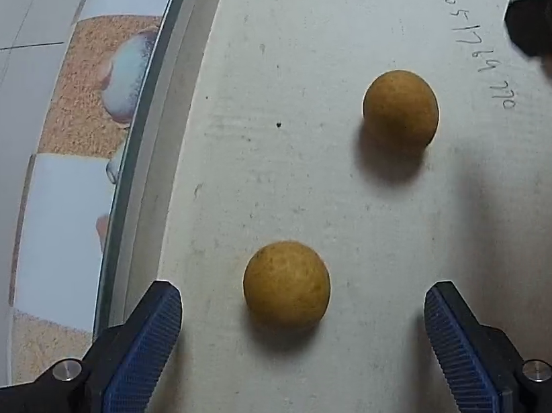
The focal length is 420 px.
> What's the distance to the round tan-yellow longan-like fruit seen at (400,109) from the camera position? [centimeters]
Approximately 12.0 cm.
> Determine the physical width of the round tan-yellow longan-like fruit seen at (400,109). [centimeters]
About 2.4 cm.
